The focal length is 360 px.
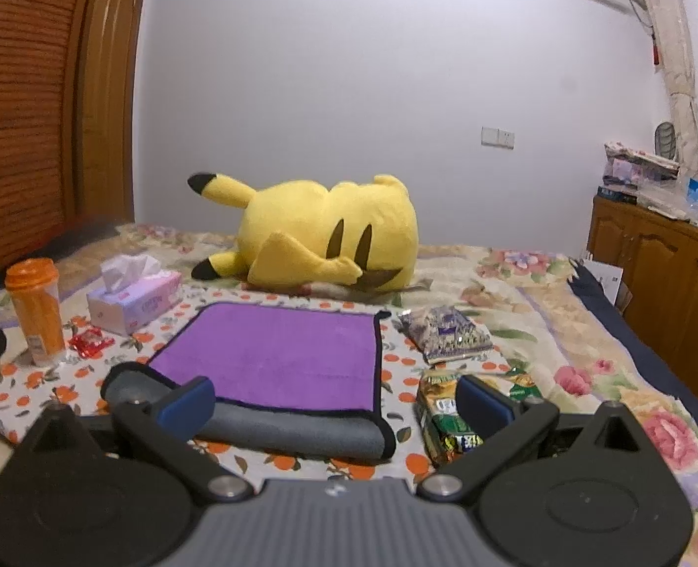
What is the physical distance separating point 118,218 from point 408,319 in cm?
183.9

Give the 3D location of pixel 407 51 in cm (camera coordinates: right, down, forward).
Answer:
(28.7, -111.9, 148.9)

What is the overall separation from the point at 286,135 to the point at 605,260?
1.70m

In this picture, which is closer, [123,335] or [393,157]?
[123,335]

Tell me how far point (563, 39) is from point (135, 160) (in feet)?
8.12

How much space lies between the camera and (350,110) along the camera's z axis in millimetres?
1619

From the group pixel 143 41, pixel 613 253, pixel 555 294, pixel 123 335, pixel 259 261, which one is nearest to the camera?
pixel 123 335

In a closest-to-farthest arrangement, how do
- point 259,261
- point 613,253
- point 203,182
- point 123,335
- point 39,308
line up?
point 39,308
point 123,335
point 259,261
point 203,182
point 613,253

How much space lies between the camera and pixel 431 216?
68.81 inches

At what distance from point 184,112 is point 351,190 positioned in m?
1.48

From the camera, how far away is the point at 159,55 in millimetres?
1567

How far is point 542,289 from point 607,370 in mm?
361

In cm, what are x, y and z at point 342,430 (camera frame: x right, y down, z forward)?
(-0.5, 13.3, 31.2)

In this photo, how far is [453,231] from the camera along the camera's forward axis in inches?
69.18

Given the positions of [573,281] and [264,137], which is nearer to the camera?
[573,281]

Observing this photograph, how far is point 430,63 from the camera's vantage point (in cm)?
150.0

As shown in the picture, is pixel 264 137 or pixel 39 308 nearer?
pixel 39 308

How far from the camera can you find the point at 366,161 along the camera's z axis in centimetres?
169.4

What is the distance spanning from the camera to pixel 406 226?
0.70m

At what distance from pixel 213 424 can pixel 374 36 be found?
179.1cm

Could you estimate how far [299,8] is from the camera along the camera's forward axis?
1.45 meters

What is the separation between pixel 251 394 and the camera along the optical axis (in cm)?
38.1

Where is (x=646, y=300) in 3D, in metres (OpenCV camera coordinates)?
(1.212, 0.060, 1.116)
